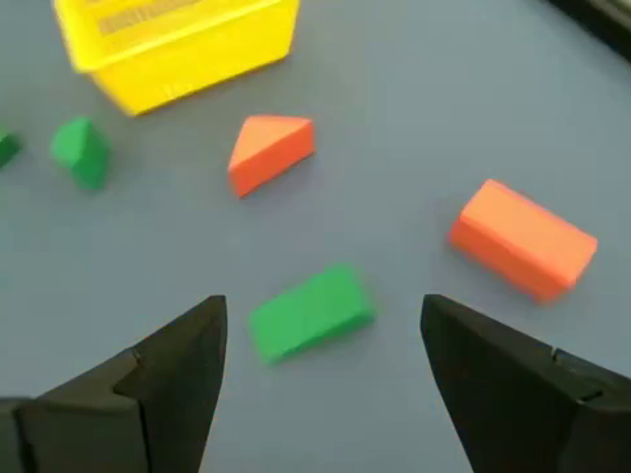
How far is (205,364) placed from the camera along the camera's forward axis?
83mm

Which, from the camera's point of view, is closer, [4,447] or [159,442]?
[4,447]

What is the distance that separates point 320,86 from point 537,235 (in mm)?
174

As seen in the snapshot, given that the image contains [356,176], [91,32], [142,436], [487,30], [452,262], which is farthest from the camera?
[487,30]

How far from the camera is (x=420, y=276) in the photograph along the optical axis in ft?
0.786

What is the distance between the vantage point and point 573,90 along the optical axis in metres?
0.302

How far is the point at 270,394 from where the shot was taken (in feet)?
0.691

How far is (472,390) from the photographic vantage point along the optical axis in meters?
0.085

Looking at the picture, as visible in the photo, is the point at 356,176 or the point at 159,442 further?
the point at 356,176

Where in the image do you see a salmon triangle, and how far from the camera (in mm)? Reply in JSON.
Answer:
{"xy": [271, 147], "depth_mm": 247}

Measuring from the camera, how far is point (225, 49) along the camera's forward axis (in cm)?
27.9

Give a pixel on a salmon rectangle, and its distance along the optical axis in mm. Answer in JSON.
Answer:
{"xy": [521, 239], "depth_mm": 217}

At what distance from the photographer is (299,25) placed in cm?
33.5

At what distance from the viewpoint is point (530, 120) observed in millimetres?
290

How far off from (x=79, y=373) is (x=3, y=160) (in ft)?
0.533

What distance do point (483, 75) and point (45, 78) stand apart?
12.80 inches

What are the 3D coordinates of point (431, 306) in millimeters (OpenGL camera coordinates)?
(27, -17, -103)

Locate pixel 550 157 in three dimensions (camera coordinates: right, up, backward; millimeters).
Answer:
(145, 49, -276)

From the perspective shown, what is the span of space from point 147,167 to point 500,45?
26.7cm

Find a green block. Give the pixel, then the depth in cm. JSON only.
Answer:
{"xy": [310, 312], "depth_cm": 21.6}
